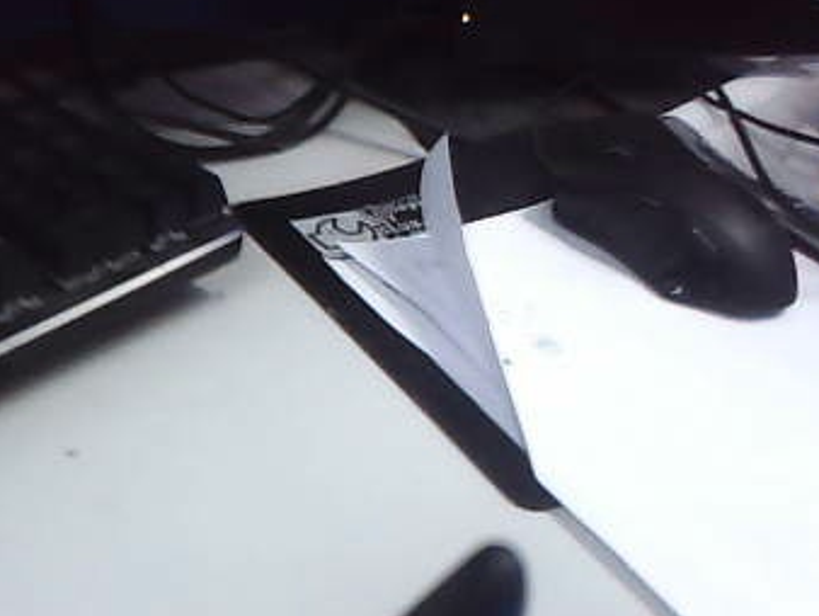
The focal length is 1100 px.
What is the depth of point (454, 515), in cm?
32.1
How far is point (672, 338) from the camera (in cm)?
42.1
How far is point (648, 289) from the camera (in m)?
0.449
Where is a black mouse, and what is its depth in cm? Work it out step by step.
Location: (684, 241)
Edges: (628, 271), (704, 161)
Size in the image = sqrt((704 - 628)**2 + (271 - 161)**2) = 134 px
Real size ~ 5.7 cm
Distance from the camera = focal length * real size / size in the image = 1100 * 5.7 / 134 = 46.8 cm
